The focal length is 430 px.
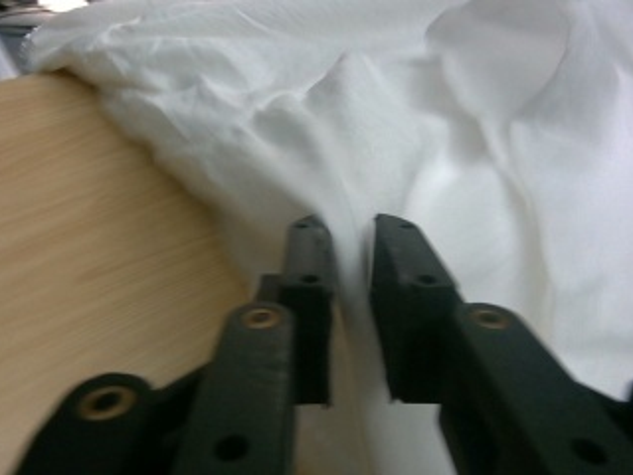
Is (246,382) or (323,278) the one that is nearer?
(246,382)

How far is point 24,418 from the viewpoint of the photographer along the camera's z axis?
0.669ft

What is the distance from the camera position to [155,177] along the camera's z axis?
1.049ft

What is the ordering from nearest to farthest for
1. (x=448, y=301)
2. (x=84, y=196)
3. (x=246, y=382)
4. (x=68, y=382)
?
(x=246, y=382) < (x=448, y=301) < (x=68, y=382) < (x=84, y=196)

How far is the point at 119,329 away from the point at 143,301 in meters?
0.020

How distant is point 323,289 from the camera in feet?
0.272

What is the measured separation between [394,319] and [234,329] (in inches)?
1.24

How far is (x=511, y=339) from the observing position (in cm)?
6.8

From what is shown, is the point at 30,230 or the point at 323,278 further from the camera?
the point at 30,230

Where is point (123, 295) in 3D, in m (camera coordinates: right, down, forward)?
(-0.114, 0.035, 0.252)

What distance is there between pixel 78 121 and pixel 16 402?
23.6 cm

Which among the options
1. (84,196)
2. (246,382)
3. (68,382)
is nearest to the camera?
(246,382)

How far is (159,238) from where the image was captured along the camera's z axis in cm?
28.2

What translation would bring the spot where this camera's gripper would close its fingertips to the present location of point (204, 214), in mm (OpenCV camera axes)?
(-86, -23, 186)

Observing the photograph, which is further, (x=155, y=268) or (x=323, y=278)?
(x=155, y=268)

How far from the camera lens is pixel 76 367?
22.3cm

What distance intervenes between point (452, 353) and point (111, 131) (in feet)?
1.157

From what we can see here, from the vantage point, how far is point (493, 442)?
5.8 centimetres

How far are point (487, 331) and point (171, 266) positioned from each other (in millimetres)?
233

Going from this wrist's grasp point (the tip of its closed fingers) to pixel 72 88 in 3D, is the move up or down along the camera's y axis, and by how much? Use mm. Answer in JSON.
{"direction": "up", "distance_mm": 144}

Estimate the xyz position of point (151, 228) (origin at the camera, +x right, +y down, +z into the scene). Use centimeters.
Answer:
(-11.1, -0.6, 28.7)

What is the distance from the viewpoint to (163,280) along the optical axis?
0.861 ft

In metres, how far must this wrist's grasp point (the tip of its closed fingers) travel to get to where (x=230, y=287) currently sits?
0.163

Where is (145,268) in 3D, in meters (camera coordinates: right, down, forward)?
(-0.107, 0.019, 0.266)

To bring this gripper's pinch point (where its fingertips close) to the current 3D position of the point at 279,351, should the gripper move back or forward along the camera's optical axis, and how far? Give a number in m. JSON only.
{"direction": "back", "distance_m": 0.048}

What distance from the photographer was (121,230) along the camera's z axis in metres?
0.283

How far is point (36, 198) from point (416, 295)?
0.305 m
